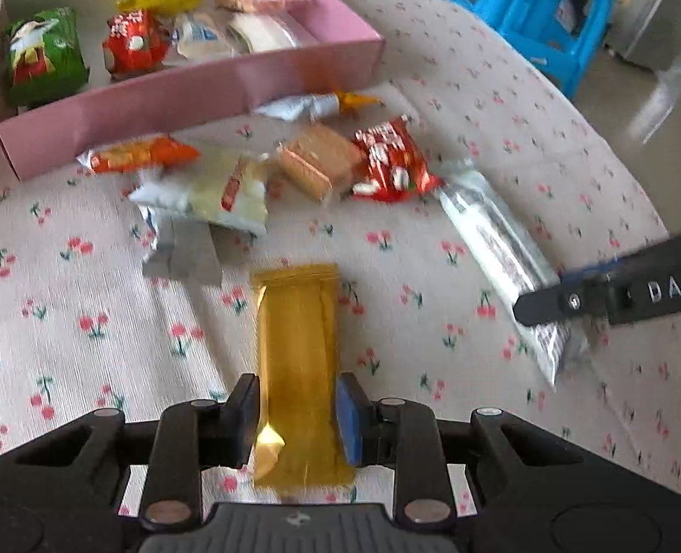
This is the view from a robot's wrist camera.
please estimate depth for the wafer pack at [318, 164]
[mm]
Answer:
approx. 228 millimeters
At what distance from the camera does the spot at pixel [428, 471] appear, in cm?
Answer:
approx. 7.3 centimeters
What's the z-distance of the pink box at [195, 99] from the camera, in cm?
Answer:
approx. 23.0 centimeters
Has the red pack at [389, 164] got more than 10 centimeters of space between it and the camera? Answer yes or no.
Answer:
yes
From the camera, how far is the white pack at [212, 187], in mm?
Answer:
approx. 192 millimeters
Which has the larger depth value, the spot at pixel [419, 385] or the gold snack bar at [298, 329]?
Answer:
the spot at pixel [419, 385]
